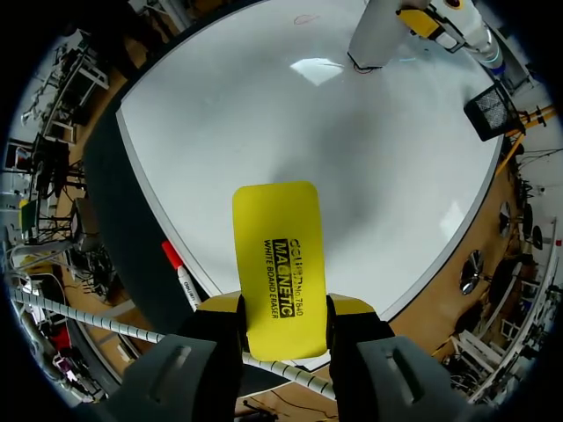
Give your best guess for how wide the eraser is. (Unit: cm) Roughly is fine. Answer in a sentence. That'd be about 5 centimetres.
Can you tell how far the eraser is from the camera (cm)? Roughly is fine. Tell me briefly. 10 centimetres.
